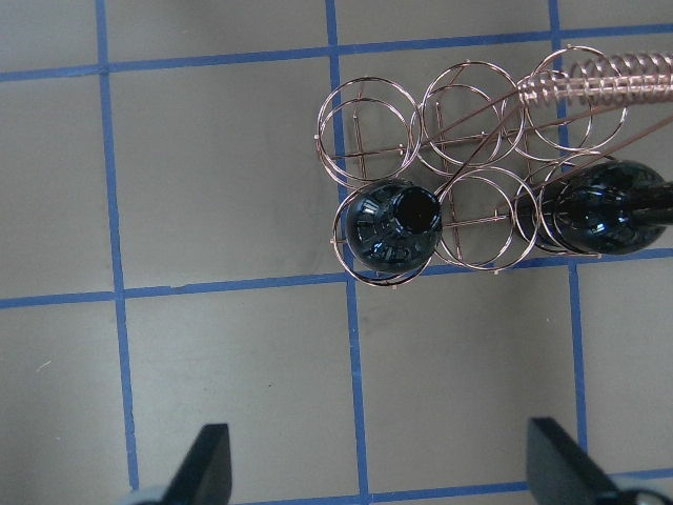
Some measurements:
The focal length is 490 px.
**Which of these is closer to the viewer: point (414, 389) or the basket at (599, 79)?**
The basket at (599, 79) sits closer.

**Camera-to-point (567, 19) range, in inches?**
Roughly 20.3 inches from the viewpoint.

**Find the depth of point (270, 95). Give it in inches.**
Looks like 20.2 inches.

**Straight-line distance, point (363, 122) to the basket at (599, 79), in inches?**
It comes to 13.4 inches.

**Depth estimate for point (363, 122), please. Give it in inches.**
Roughly 20.3 inches.

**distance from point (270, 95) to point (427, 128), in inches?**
Roughly 6.7 inches in a straight line.

